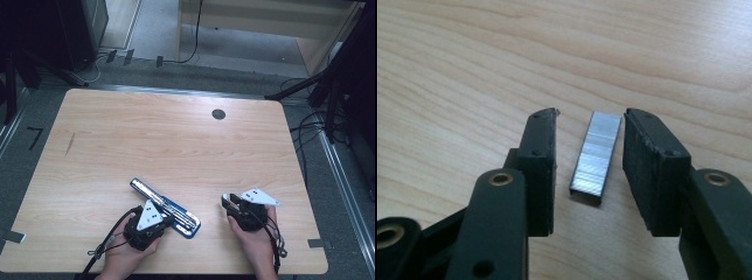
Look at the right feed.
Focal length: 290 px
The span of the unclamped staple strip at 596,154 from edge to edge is 12 millimeters.
